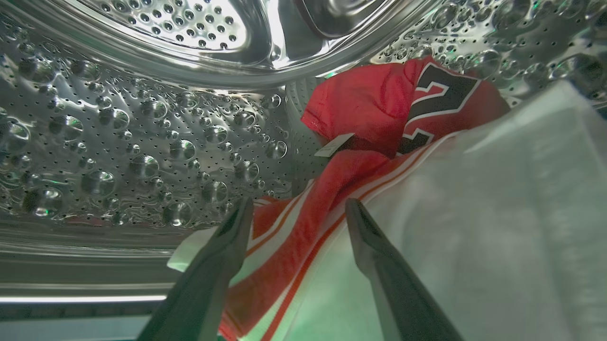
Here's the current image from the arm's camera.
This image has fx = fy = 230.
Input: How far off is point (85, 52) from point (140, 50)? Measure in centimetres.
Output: About 5.4 centimetres.
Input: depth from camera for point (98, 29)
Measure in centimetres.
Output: 21.1 centimetres.
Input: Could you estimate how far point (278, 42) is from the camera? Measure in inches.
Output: Roughly 10.2 inches.
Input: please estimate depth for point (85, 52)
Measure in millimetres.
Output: Looks like 227 millimetres.
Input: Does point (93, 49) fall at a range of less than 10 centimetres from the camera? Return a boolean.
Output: false
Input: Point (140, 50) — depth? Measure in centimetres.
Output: Looks like 23.8 centimetres.
